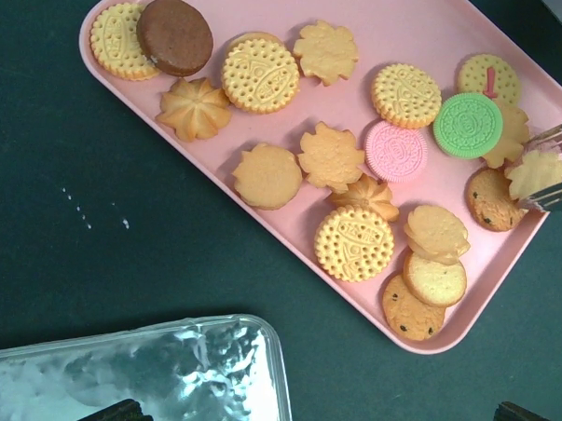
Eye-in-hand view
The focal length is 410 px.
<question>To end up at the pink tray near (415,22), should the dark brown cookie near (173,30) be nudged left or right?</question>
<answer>Right</answer>
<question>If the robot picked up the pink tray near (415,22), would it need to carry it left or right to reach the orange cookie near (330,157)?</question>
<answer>Left</answer>
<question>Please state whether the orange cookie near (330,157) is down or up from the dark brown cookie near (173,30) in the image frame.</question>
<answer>Down</answer>
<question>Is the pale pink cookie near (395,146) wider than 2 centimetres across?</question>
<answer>Yes</answer>
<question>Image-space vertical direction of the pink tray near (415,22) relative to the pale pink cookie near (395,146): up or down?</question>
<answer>Up</answer>
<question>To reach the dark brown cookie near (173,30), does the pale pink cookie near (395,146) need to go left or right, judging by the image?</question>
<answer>Left</answer>
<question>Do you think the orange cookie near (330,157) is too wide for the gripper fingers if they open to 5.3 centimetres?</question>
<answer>No</answer>
